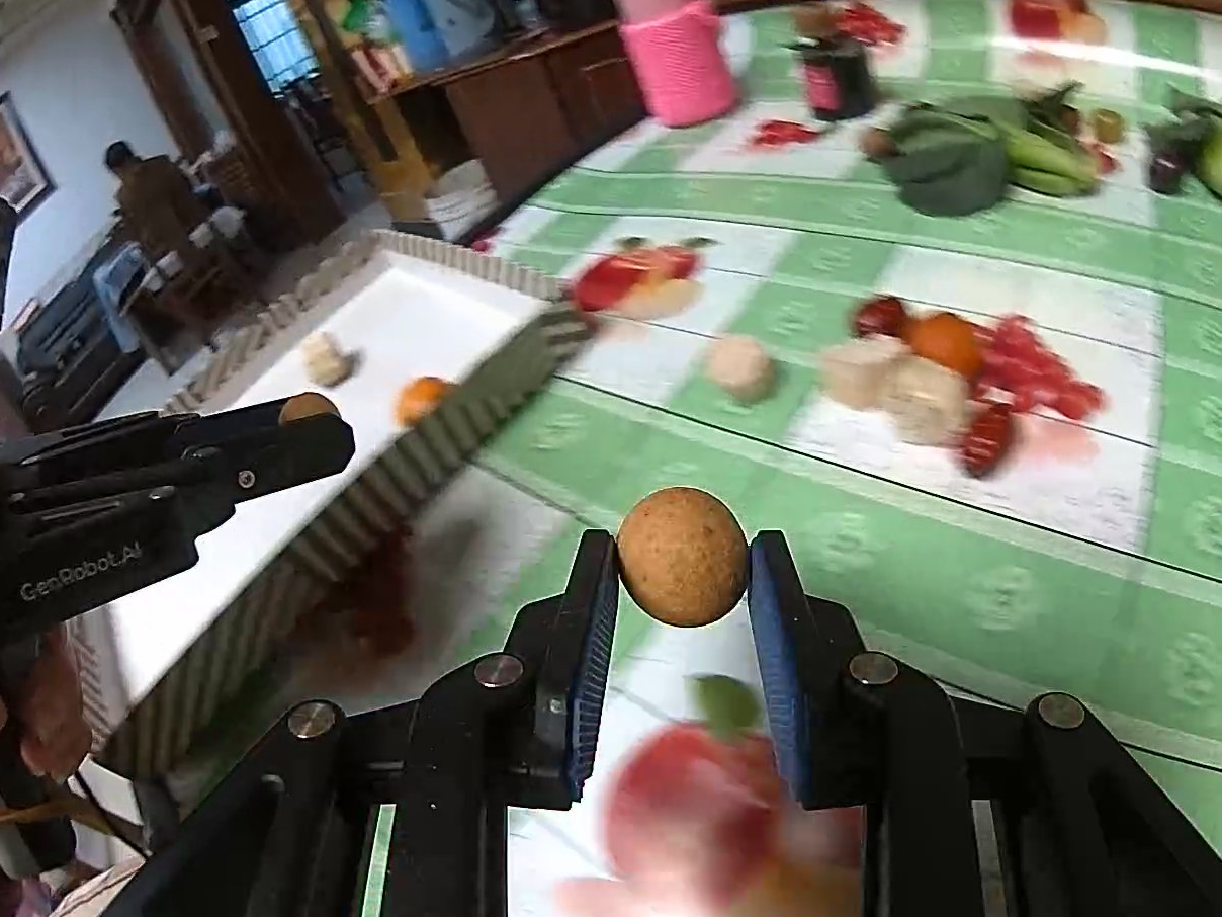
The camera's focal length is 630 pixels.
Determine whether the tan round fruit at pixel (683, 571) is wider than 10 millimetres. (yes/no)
yes
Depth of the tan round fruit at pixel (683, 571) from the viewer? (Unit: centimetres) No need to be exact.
11
